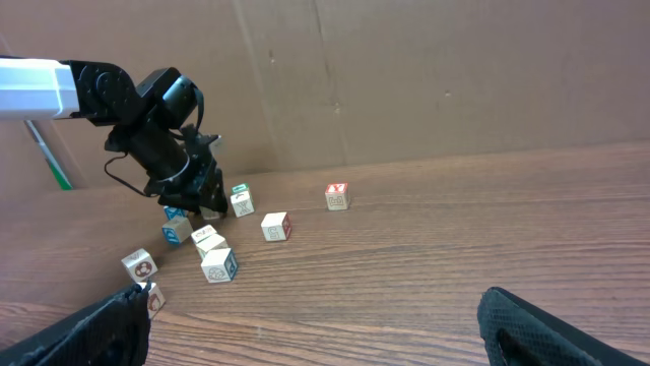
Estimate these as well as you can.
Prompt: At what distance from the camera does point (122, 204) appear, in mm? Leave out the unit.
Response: 716

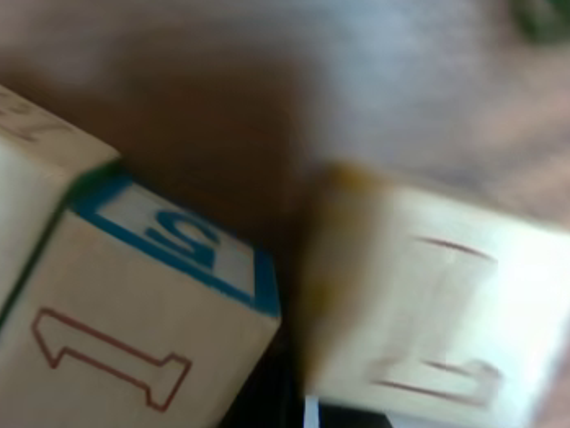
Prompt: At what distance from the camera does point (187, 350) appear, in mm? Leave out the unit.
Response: 63

